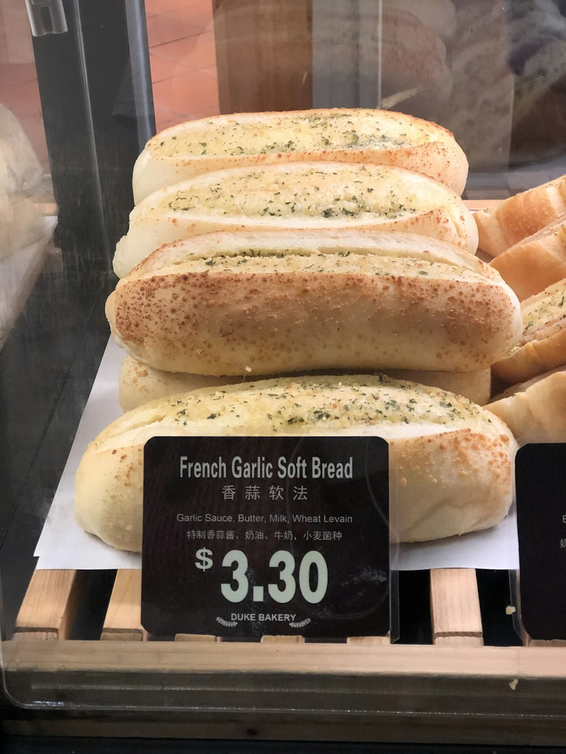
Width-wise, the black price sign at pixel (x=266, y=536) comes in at 9.0 centimeters.
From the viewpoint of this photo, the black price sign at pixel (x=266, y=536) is 42.1 centimeters away.
